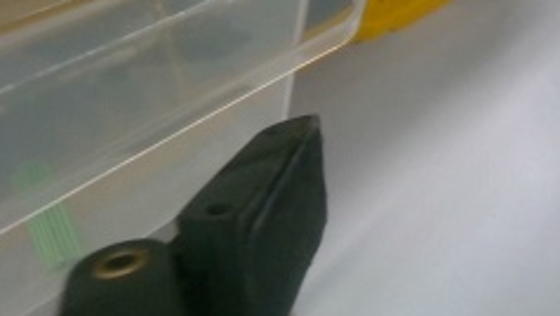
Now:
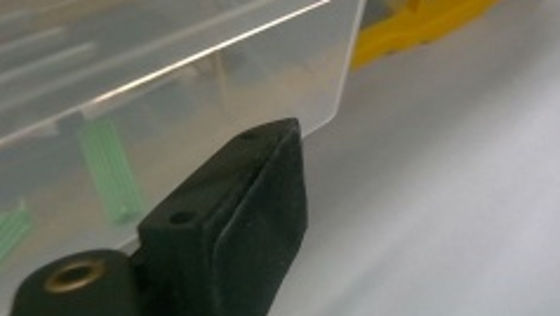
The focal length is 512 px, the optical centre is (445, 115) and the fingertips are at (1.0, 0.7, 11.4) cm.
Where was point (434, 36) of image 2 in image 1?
[402, 24]
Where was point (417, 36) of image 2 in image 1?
[385, 25]
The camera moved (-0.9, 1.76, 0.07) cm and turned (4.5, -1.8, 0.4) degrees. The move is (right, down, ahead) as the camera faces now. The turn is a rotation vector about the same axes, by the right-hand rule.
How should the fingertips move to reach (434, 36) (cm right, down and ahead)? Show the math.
Match in image 1: (402, 24)
Lens distortion: small
Without the rotation = (402, 24) rotated by (-4.5, 1.8, -0.4) degrees = (418, 65)
Shift in y = 65 − 36 = 29 px
Pixels from centre = 65 − 115 = -50 px
Depth = (focal length × move down − pixels from centre × move ahead) / shift = (512 × 1.76 − (-50) × 0.07) / 29 = (901.12 − (-3.5)) / 29 = 904.62 / 29 = 31.2 cm
Right of the camera = (x − centre x) × depth / focal length = (434 − 445) × 31.2 / 512 = -0.7 cm
Down from the camera = (y − centre y) × depth / focal length = (36 − 115) × 31.2 / 512 = -4.8 cm
From the fingertips = (right, down, depth) − fingertips = (-0.7, -4.8, 31.2) − (1.0, 0.7, 11.4) = (-1.7, -5.5, 19.8) cm
Between the fingers? no
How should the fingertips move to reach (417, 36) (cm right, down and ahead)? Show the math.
Match in image 1: (385, 25)
Lens distortion: small
Without the rotation = (385, 25) rotated by (-4.5, 1.8, -0.4) degrees = (401, 67)
Shift in y = 67 − 36 = 31 px
Pixels from centre = 67 − 115 = -48 px
Depth = (focal length × move down − pixels from centre × move ahead) / shift = (512 × 1.76 − (-48) × 0.07) / 31 = (901.12 − (-3.36)) / 31 = 904.48 / 31 = 29.2 cm
Right of the camera = (x − centre x) × depth / focal length = (417 − 445) × 29.2 / 512 = -1.6 cm
Down from the camera = (y − centre y) × depth / focal length = (36 − 115) × 29.2 / 512 = -4.5 cm
From the fingertips = (right, down, depth) − fingertips = (-1.6, -4.5, 29.2) − (1.0, 0.7, 11.4) = (-2.6, -5.2, 17.8) cm
Between the fingers? no
